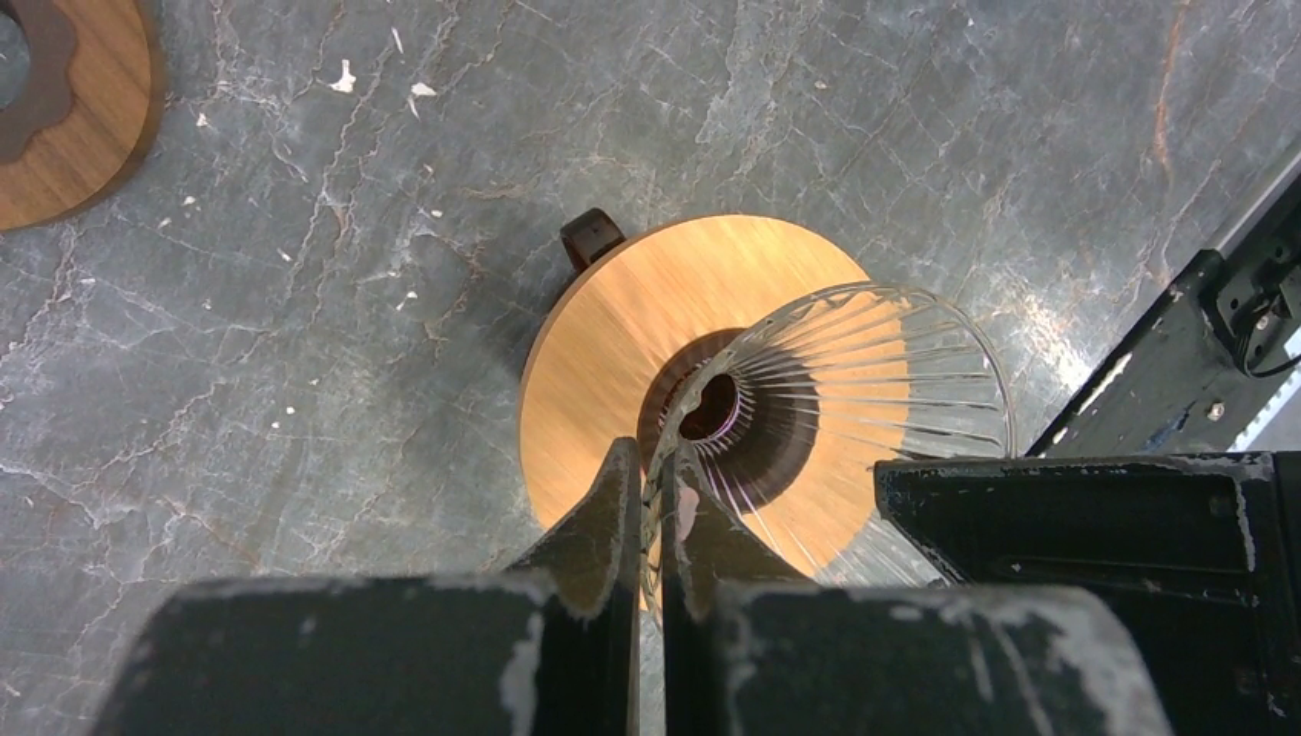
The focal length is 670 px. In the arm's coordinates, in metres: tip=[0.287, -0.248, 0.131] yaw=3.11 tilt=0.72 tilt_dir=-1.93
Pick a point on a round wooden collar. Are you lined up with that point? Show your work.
Round wooden collar: at (79, 123)
Going straight down, the gripper lands at: (620, 416)
Gap right in the image: about -0.140 m
Gap up in the image: about 0.080 m
Image right, in the arm's axes = (cos(yaw), sin(yaw)) = (cos(3.11), sin(3.11)) = (-1.000, 0.032)
Image up, in the arm's axes = (-sin(yaw), cos(yaw)) = (-0.032, -1.000)
Move = gap right * image right + gap up * image up = -0.140 * (-1.000, 0.032) + 0.080 * (-0.032, -1.000) = (0.137, -0.084) m
Goal = tip + move = (0.287, -0.248) + (0.137, -0.084) = (0.424, -0.332) m
Length of the move = sqrt(0.137^2 + (-0.084)^2) = 0.161 m
Lined up (within 0.02 m)? 0.161 >= 0.02, so no
